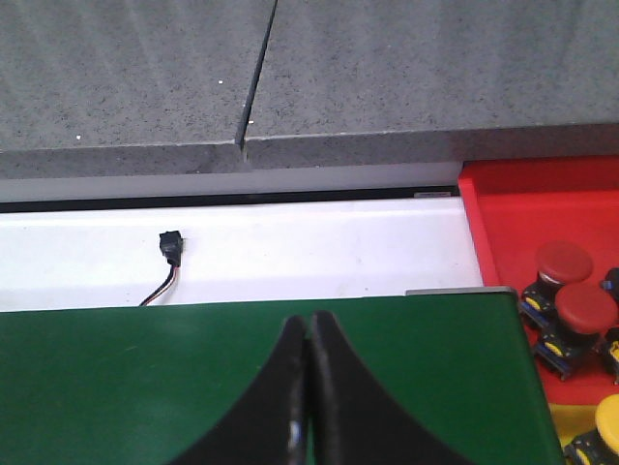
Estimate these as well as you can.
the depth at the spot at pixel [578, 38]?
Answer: 518mm
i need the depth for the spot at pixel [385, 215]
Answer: 499mm
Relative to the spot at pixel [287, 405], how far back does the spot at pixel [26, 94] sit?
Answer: 482mm
